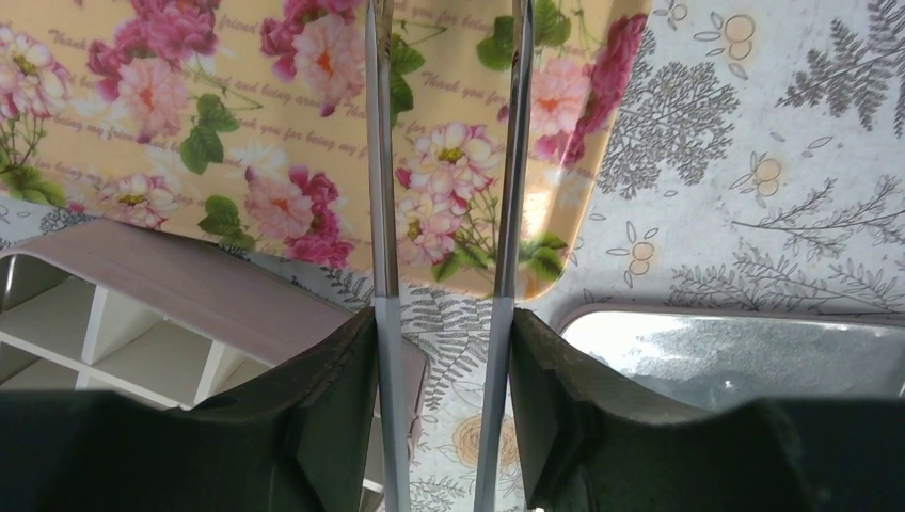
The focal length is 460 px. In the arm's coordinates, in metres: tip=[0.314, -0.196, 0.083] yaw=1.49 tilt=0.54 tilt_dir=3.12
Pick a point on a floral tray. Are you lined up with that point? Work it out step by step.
Floral tray: at (184, 101)
Spot straight below the gripper: (455, 251)
Gap right in the picture ≈ -0.117 m
Gap up in the picture ≈ 0.067 m
Picture right, in the arm's axes = (cos(yaw), sin(yaw)) = (cos(1.49), sin(1.49)) = (0.081, 0.997)
Picture up, in the arm's axes = (-sin(yaw), cos(yaw)) = (-0.997, 0.081)
Move = gap right * picture right + gap up * picture up = -0.117 * (0.081, 0.997) + 0.067 * (-0.997, 0.081) = (-0.076, -0.111) m
Target = tip + move = (0.314, -0.196) + (-0.076, -0.111) = (0.238, -0.307) m
Length of the move = sqrt((-0.076)^2 + (-0.111)^2) = 0.135 m
Lined up (within 0.02 m)? 0.135 >= 0.02, so no
